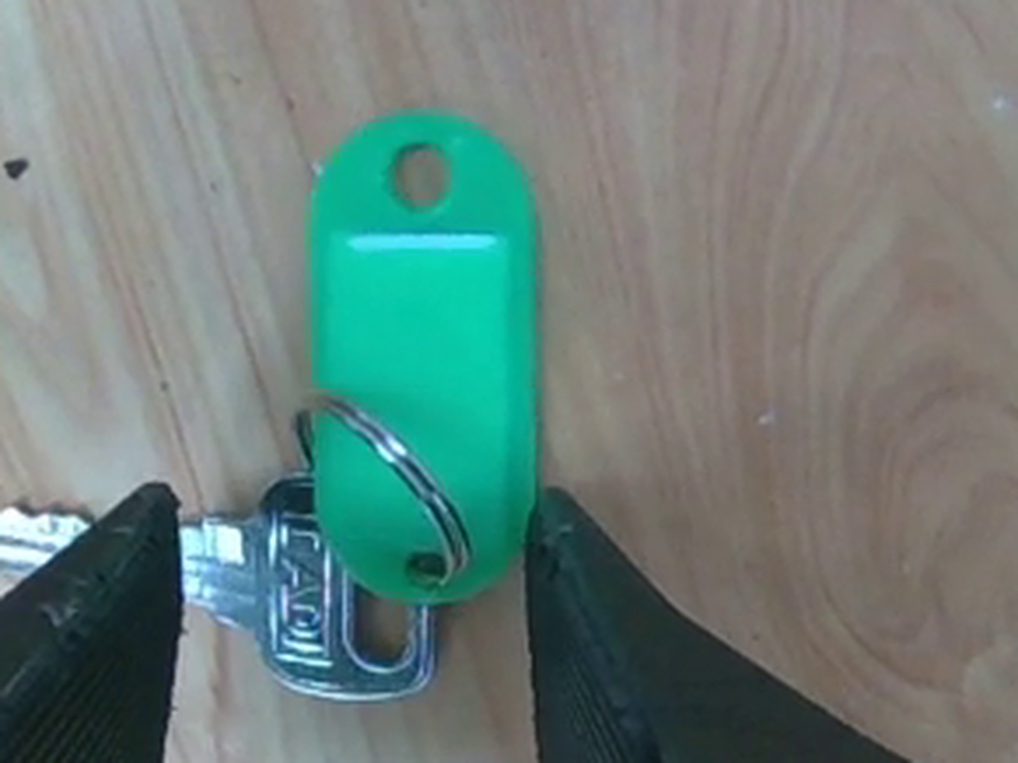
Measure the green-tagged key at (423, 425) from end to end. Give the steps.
Actual span ≈ 4.9 cm
Edges: (423, 113), (423, 603)
Span in pixels = 603 - 113 = 490 px
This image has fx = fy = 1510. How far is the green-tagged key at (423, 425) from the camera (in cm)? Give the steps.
Depth = focal length * actual span / span in pixels = 1510 * 4.9 / 490 = 15.1 cm
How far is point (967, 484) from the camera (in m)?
0.14
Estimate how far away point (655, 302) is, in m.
0.15
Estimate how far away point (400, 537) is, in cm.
15.0
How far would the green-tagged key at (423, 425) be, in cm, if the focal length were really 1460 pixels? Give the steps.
Depth = focal length * actual span / span in pixels = 1460 * 4.9 / 490 = 14.6 cm
